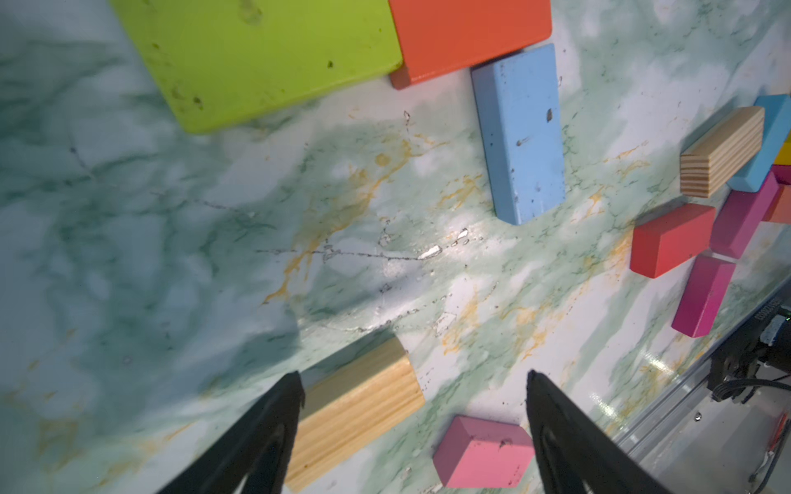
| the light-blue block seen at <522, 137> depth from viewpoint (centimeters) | 10.7 |
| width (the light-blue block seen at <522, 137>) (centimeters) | 3.1 |
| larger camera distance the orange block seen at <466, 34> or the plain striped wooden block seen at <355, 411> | plain striped wooden block |
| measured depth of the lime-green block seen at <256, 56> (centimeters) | 6.8 |
